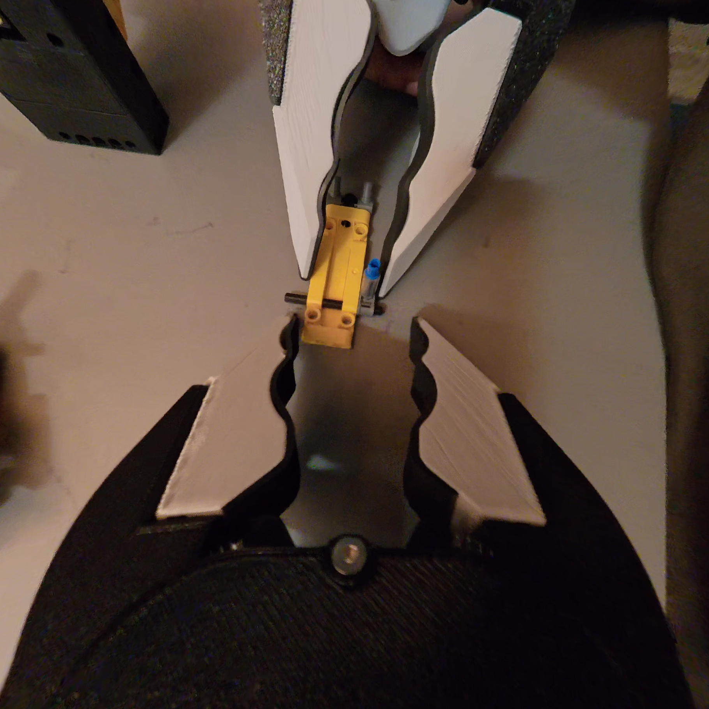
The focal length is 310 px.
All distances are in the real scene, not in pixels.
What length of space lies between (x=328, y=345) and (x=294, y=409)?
0.033 metres

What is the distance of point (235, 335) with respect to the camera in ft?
0.489

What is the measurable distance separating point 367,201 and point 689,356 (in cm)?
17.8

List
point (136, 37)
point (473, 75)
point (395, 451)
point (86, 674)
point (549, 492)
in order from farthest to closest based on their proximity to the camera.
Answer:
point (136, 37) > point (395, 451) > point (473, 75) > point (549, 492) > point (86, 674)

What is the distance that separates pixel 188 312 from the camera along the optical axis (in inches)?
5.89

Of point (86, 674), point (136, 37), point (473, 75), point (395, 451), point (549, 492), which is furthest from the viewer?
point (136, 37)

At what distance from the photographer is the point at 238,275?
156 mm

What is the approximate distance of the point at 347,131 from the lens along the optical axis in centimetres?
17.9

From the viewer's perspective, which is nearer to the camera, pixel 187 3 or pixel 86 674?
pixel 86 674

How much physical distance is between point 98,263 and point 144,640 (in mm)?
167

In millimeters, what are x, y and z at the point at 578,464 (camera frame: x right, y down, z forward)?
(104, 51, 146)

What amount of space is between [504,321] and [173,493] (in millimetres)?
155

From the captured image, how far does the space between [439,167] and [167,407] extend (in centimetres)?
15.0

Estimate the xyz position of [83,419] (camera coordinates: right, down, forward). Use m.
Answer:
(-0.117, 0.027, 0.136)

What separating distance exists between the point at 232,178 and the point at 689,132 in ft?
0.799

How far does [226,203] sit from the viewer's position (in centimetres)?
16.4

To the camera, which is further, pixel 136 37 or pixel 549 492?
pixel 136 37

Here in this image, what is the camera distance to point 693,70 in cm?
21.2

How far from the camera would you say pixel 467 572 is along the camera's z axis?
0.164 feet

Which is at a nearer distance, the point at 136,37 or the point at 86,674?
the point at 86,674

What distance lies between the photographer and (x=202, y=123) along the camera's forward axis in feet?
0.570

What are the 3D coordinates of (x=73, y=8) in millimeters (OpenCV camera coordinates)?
(-99, -122, 111)

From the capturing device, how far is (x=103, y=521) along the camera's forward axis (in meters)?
0.060
